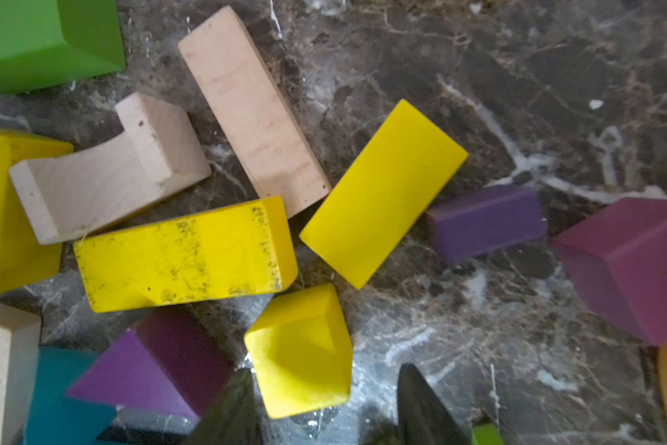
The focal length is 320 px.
What's the approach-axis offset to the small cube at (299,349) from the fingertips? [cm]
1.2 cm forward.

Is the small cube at (299,349) on the gripper's line, within 2 cm?
yep

